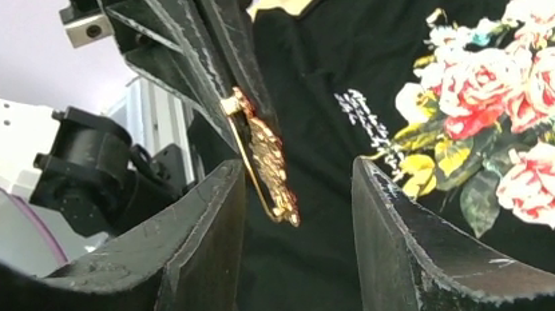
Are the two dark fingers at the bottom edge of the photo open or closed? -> They are open, with a clear gap between them.
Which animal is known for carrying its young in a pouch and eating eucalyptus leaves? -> The koala carries its young in a pouch and eats eucalyptus leaves.
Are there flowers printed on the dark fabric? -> Yes, the dark fabric has a floral print on it.
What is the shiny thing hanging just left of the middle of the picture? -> It is a gold-coloured ornament that looks like a brooch or hair clip.
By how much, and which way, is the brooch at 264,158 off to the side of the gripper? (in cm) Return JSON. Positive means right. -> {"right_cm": -0.9}
